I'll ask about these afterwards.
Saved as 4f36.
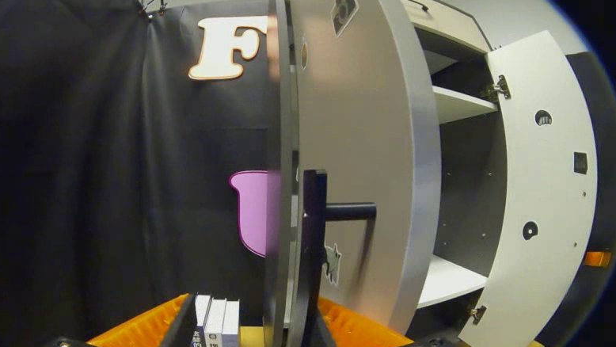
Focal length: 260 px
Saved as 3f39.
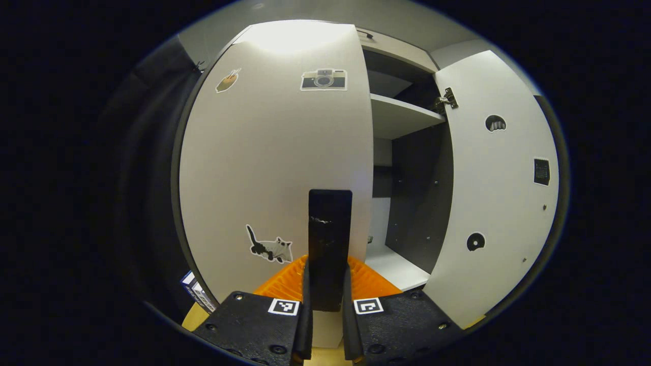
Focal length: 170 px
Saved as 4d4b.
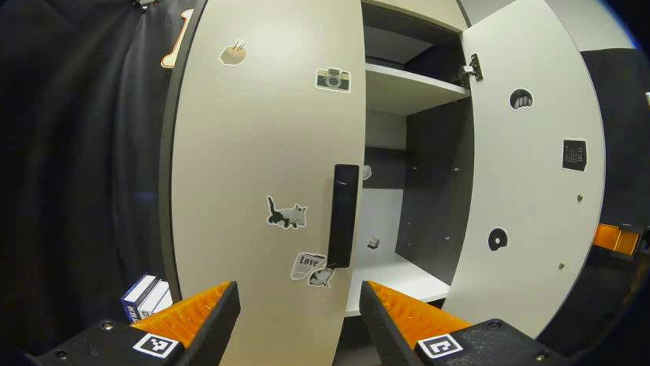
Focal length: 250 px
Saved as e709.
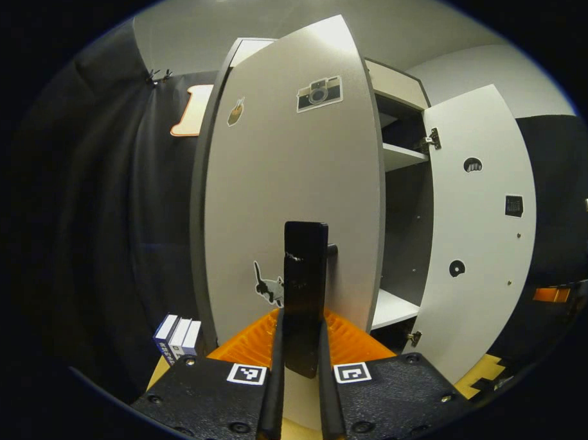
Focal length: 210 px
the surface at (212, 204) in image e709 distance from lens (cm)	25
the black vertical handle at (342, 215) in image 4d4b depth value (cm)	29
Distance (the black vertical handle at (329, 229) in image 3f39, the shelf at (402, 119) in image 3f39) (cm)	36
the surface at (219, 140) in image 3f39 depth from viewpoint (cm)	15
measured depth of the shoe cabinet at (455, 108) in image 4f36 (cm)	50
